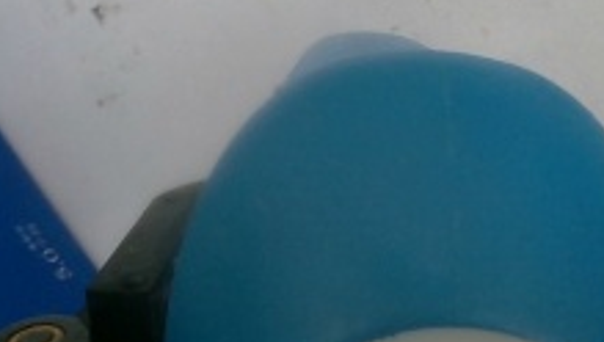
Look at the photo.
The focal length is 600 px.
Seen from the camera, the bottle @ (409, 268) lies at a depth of 67 millimeters.
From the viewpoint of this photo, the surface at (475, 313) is 65 millimeters away.
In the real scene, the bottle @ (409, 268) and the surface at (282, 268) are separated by 15 millimeters, point to point.
